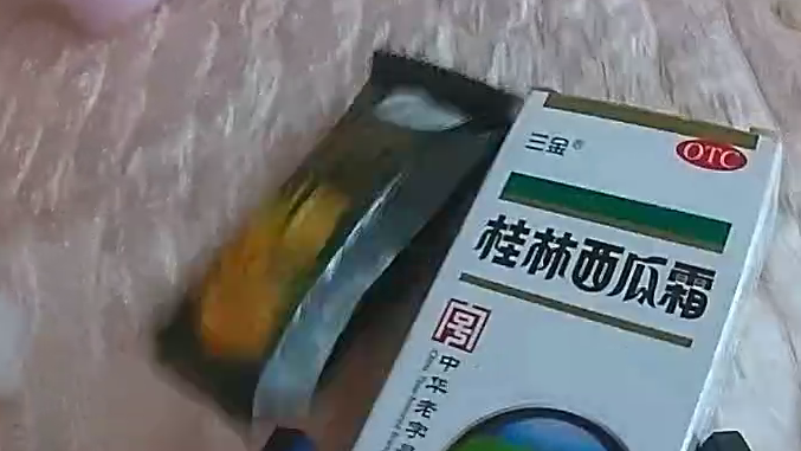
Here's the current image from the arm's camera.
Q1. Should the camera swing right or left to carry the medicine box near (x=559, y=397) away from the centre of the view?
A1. left

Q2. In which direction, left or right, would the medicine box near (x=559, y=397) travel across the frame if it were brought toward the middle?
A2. left

